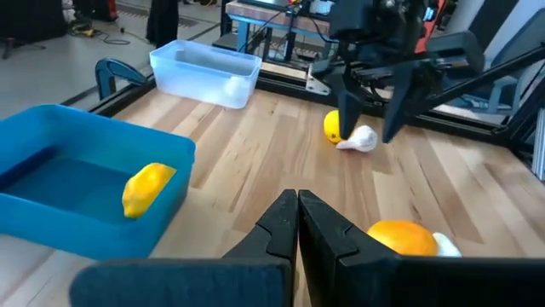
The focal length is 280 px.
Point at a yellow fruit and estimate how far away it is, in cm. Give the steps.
Pixel: (332, 130)
Edges: (330, 111), (333, 143)
Size in the image = √((333 − 330)² + (143 − 111)²) = 32 px
Physical size ≈ 5.5 cm
Distance from the camera = focal length × physical size / size in the image = 280 × 5.5 / 32 = 48.1 cm
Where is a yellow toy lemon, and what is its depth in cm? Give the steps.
Pixel: (145, 186)
Edges: (123, 213), (161, 164)
Size in the image = √((161 − 123)² + (213 − 164)²) = 62 px
Physical size ≈ 5.8 cm
Distance from the camera = focal length × physical size / size in the image = 280 × 5.8 / 62 = 26.2 cm
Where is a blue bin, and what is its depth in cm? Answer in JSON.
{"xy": [74, 153], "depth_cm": 32.8}
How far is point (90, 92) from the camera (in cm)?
219.0
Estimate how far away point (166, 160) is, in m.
0.314
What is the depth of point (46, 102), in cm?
197.7
